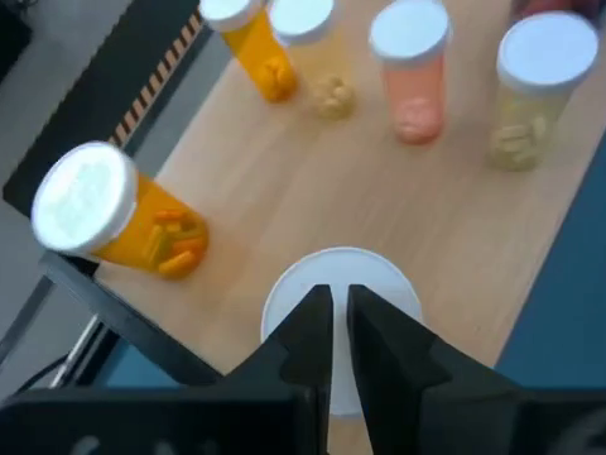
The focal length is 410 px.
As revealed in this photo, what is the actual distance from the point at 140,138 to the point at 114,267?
5.236 feet

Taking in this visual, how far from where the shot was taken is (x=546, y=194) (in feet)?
0.55

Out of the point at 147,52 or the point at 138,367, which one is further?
the point at 147,52

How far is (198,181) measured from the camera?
0.743 ft

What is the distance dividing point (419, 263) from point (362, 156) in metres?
0.06

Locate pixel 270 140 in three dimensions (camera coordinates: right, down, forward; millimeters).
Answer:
(-17, -46, 219)

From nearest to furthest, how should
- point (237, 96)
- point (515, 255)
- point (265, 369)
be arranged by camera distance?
point (265, 369) < point (515, 255) < point (237, 96)

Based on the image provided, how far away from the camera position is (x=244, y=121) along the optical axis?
0.23m

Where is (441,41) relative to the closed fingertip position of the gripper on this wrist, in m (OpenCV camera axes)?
(0.035, -0.082, 0.026)

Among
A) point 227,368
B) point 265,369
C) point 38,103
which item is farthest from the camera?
point 38,103

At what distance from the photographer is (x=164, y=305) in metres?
0.21

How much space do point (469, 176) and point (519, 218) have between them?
2.7cm

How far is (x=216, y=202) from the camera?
0.22m

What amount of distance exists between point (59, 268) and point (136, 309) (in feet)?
0.14

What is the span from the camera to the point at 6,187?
1.84m

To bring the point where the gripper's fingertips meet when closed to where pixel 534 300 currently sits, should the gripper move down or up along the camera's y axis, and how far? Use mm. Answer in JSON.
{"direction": "down", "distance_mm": 31}

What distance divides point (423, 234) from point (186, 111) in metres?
1.61

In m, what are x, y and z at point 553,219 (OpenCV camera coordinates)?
(0.101, -0.003, 0.163)

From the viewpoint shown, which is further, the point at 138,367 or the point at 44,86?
the point at 44,86

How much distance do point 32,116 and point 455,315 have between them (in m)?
2.31

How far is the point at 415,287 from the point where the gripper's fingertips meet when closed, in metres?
0.07

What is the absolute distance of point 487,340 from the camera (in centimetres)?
15.7

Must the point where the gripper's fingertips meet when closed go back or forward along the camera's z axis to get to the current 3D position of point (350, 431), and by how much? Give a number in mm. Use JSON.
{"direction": "forward", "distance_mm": 53}

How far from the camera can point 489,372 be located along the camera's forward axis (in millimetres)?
62

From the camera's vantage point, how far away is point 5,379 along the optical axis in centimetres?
150.6

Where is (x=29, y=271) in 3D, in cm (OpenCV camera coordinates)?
(-110.2, 17.6, 163.6)
